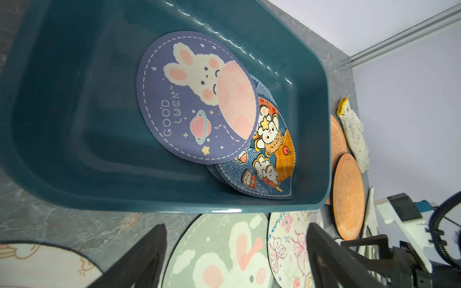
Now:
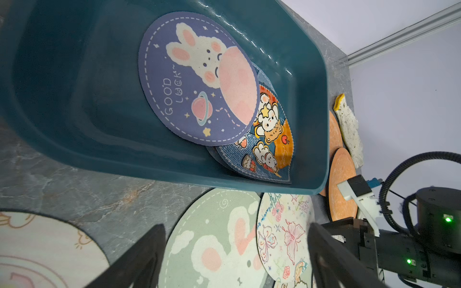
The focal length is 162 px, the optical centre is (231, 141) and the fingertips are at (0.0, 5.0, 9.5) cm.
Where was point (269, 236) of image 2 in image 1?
[278, 247]
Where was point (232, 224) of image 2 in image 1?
[234, 240]
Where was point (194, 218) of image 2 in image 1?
[195, 237]
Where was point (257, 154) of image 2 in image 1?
[257, 168]
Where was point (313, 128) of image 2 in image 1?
[314, 138]
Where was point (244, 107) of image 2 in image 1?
[243, 122]
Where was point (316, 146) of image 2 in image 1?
[318, 156]
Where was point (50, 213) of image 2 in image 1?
[54, 242]
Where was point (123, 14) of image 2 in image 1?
[121, 39]
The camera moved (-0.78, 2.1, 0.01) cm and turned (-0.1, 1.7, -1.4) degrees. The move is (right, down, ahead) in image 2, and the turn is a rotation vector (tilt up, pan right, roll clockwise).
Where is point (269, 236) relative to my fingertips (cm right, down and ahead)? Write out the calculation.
Match in image 1: (278, 247)
Lens distortion: small, but non-square pixels can throw off triangulation
Depth ≈ 27.3 cm
Right of the camera ≈ 6.3 cm
Down from the camera ≈ 15.0 cm
From the fingertips = (right, down, depth) − fingertips = (6.3, 15.0, 27.3) − (0.0, 5.0, 9.5) = (6.3, 10.0, 17.8) cm
Is that point where the fingertips would close? no
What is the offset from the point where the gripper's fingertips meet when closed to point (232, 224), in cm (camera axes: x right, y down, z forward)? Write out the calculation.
Match in image 1: (234, 240)
Lens distortion: small, but non-square pixels can throw off triangulation
Depth ≈ 23.4 cm
Right of the camera ≈ 0.1 cm
Down from the camera ≈ 11.2 cm
From the fingertips = (right, down, depth) − fingertips = (0.1, 11.2, 23.4) − (0.0, 5.0, 9.5) = (0.1, 6.2, 13.9) cm
Is that point where the fingertips would close? no
